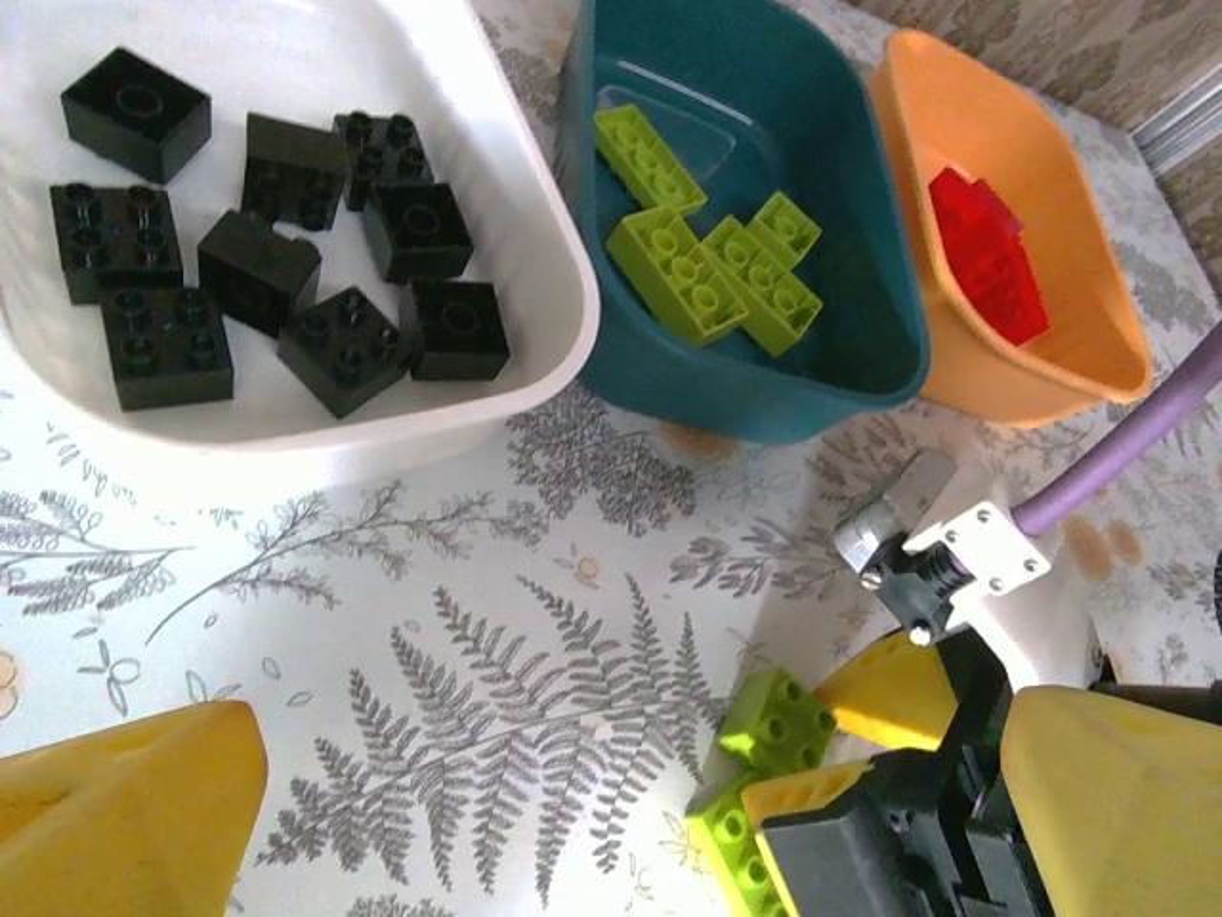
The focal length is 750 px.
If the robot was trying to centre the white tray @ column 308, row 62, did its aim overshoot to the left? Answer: no
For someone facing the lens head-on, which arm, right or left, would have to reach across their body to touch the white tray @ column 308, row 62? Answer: left
